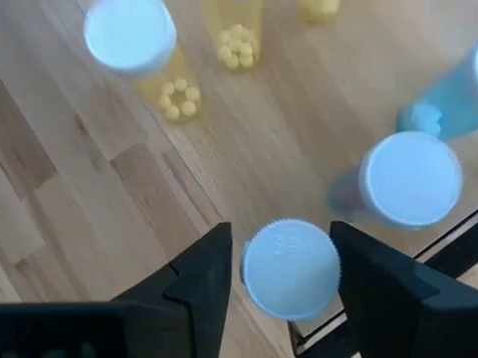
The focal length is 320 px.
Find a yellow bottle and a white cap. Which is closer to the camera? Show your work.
Yellow bottle: at (232, 15), depth ≈ 15.5 cm
White cap: at (130, 29), depth ≈ 9.4 cm
Depths: 9.4 < 15.5
Closer: white cap
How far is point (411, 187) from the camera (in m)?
0.09
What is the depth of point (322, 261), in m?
0.08
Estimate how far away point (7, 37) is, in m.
0.32
